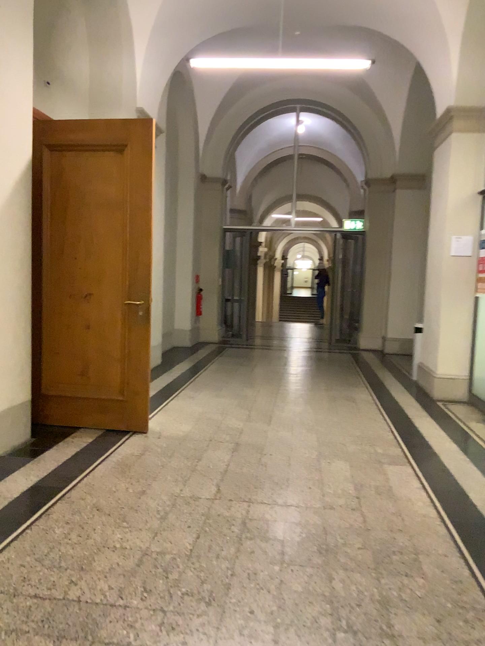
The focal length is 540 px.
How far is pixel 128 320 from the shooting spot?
4.12 metres

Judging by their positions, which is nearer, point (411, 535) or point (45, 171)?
point (411, 535)

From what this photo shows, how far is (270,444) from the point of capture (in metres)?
3.87

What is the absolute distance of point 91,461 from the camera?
11.0 ft

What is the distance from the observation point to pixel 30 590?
6.59 ft

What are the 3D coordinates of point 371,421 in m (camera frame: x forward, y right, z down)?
(4.52, 1.09, 0.89)

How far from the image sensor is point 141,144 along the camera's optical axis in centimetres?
399

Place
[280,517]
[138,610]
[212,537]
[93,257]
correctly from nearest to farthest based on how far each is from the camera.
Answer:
[138,610]
[212,537]
[280,517]
[93,257]

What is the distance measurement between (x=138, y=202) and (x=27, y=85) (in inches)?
41.0

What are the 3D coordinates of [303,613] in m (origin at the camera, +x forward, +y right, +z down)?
(1.95, 0.22, 1.08)

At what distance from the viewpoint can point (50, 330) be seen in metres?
4.21

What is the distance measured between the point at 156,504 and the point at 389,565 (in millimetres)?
1188

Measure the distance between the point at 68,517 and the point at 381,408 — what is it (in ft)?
10.4

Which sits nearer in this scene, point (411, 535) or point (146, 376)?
point (411, 535)

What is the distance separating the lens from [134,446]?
12.2ft

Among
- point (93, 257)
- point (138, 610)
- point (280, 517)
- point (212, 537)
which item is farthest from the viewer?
point (93, 257)

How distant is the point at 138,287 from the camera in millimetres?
4070

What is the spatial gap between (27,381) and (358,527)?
2523 millimetres

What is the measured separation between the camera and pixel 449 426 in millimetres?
4402

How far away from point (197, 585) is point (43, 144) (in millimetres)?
3420

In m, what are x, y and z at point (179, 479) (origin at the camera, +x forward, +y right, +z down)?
(3.15, -0.36, 0.96)

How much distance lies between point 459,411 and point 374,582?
3052 mm
